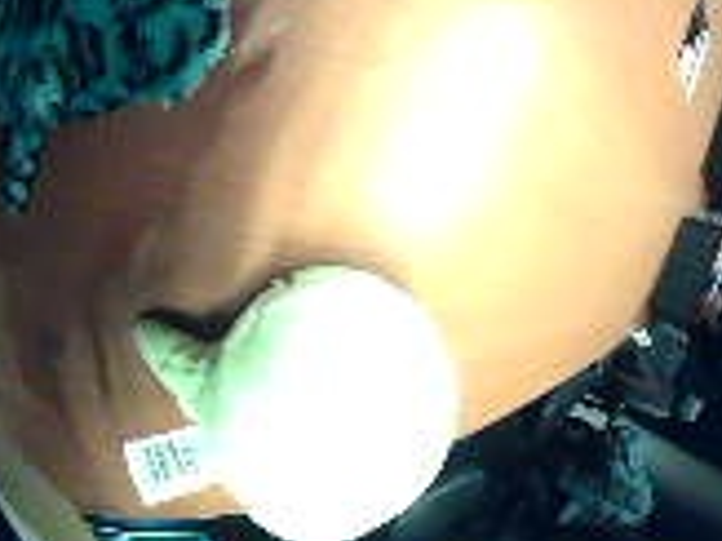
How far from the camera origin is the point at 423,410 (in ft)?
0.47

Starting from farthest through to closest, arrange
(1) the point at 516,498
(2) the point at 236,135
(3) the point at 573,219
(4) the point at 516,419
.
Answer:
(4) the point at 516,419 → (1) the point at 516,498 → (3) the point at 573,219 → (2) the point at 236,135

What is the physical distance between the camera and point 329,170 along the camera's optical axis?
0.18 m

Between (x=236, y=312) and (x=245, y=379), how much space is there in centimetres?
6.8

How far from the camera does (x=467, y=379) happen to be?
35.4cm

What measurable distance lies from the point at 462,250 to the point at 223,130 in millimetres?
183

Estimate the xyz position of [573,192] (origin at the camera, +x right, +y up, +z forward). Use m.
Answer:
(0.217, 0.079, 0.290)

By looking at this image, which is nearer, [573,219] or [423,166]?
[423,166]

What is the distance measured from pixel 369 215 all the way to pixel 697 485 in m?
4.02

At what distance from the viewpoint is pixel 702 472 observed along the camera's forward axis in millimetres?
1895

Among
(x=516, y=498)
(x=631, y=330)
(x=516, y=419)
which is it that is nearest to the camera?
(x=631, y=330)

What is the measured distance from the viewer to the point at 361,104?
0.16 metres

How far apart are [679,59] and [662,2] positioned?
0.485ft

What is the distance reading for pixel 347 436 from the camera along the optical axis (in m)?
0.12

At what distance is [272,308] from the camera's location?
14.0 cm

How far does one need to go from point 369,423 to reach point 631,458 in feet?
6.77

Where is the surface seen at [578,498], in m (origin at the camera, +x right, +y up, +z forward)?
(0.914, -1.227, 1.276)

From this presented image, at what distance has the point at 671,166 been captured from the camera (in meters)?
0.42

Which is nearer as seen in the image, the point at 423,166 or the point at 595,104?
the point at 423,166

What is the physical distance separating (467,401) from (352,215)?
29.0 cm

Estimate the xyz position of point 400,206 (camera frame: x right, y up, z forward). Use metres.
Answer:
(0.023, 0.039, 0.206)

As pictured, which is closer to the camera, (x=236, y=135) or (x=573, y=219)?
(x=236, y=135)

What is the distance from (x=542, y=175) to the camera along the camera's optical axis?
25.2 centimetres
